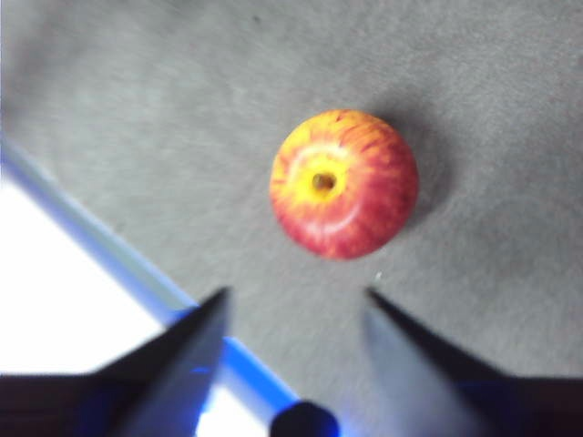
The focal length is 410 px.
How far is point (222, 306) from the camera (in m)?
0.11
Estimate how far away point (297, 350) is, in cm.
26.3
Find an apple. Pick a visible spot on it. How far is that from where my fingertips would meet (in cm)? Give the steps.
Where the fingertips would meet: pixel (298, 296), depth ≈ 13.4 cm
Apple: pixel (344, 181), depth ≈ 18.9 cm
Ahead = object depth - fingertip depth = 18.9 - 13.4 = 5.5 cm
Right of the fingertips ≈ 2.1 cm
Down from the fingertips ≈ -4.2 cm
Total distance = √(ahead² + right² + down²) = √(5.5² + 2.1² + (-4.2)²) = 7.2 cm
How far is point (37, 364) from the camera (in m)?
0.33
